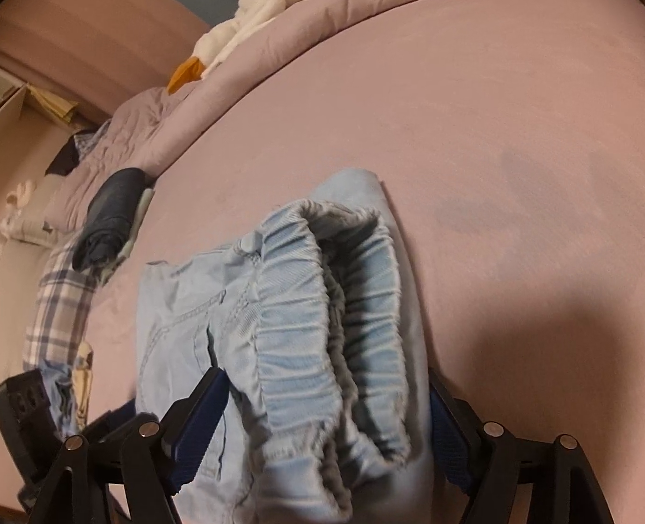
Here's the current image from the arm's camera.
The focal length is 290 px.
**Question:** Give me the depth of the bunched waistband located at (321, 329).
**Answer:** Roughly 3.5 in

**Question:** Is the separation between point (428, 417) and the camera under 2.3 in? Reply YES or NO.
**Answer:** NO

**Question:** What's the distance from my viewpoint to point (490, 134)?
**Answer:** Roughly 5.1 in

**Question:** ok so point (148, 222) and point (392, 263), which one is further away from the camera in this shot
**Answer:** Point (148, 222)

